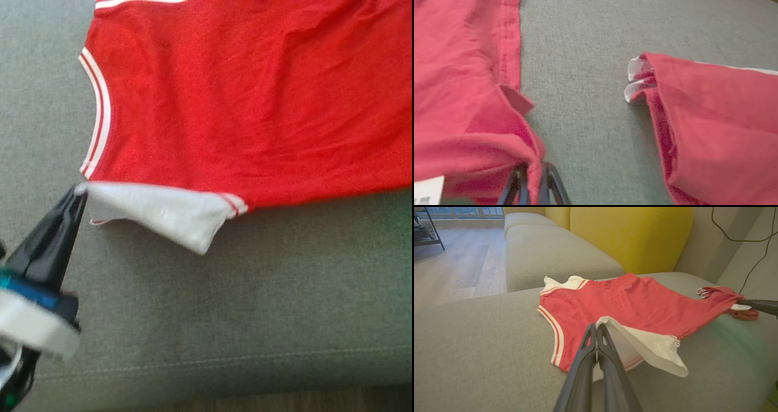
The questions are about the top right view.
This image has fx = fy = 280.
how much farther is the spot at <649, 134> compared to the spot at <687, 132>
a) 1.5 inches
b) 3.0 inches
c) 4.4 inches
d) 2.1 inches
d) 2.1 inches
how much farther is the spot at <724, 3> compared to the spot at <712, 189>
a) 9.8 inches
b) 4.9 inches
a) 9.8 inches
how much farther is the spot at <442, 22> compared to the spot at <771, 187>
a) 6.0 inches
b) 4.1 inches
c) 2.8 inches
c) 2.8 inches
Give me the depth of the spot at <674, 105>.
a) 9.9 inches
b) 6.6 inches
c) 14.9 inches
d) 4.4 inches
b) 6.6 inches
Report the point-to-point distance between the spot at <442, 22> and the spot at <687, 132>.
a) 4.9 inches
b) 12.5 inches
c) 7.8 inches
c) 7.8 inches
